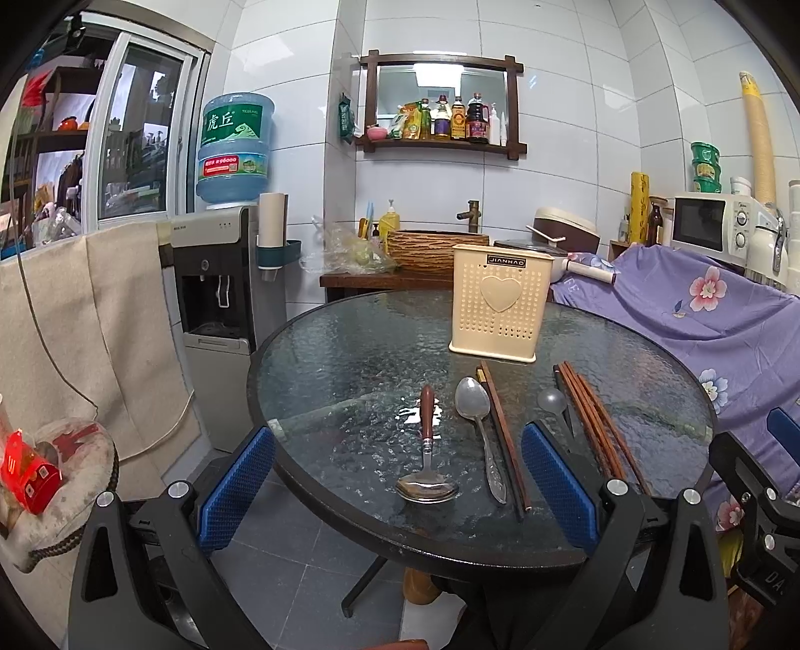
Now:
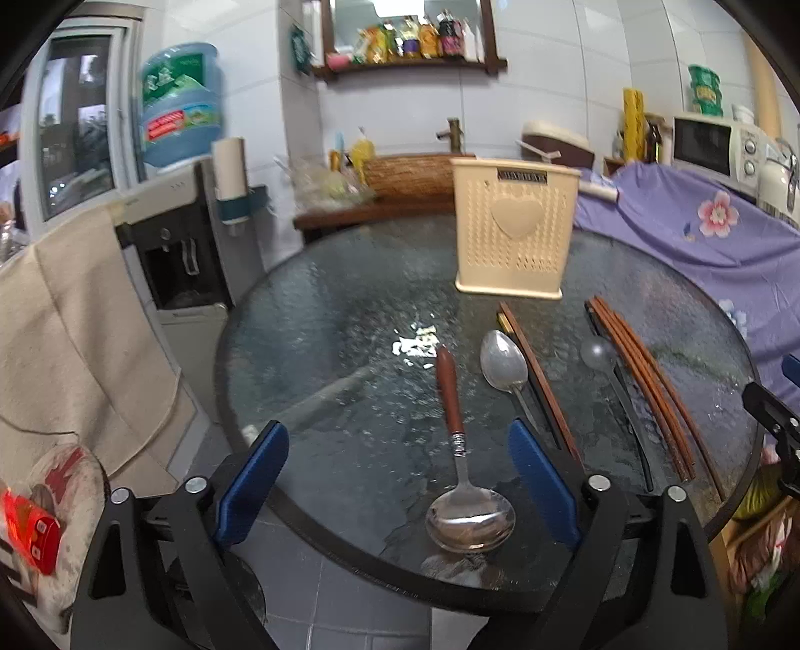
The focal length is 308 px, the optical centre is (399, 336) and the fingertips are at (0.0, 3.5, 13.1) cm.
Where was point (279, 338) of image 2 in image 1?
[295, 375]
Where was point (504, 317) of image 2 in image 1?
[481, 371]
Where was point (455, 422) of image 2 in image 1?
[427, 431]
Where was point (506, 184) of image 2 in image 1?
[493, 266]
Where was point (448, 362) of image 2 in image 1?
[429, 395]
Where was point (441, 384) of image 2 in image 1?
[422, 409]
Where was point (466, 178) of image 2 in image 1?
[463, 260]
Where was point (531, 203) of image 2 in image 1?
[511, 282]
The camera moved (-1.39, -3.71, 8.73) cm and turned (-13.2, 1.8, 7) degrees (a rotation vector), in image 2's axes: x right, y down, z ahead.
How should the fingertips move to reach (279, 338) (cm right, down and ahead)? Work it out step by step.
In image 1: (295, 375)
Lens distortion: too large to triangulate
Depth ≈ 31.4 cm
Right of the camera ≈ -12.9 cm
Down from the camera ≈ 0.2 cm
Offset = (right, down, depth) − fingertips = (-12.9, 0.2, 31.4) − (0.0, 3.5, 13.1) = (-12.9, -3.3, 18.3) cm
Would the fingertips close on that exact spot? no
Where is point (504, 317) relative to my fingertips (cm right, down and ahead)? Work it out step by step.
In image 1: (481, 371)
Lens distortion: small
With the camera's turn undone = (481, 371) rotated by (13.2, -1.8, -7) degrees = (470, 290)
Disparity in x = 470 − 504 = -34 px
Pixels from centre = 470 − 399 = 71 px
Depth = (focal length × move right − pixels from centre × move ahead) / disparity = (308 × (-1.39) − 71 × 8.73) / (-34) = (-428.12 − 619.83) / (-34) = -1047.95 / (-34) = 30.8 cm
Right of the camera ≈ 10.9 cm
Down from the camera ≈ -1.9 cm
Offset = (right, down, depth) − fingertips = (10.9, -1.9, 30.8) − (0.0, 3.5, 13.1) = (10.9, -5.4, 17.7) cm
Would the fingertips close on that exact spot? no
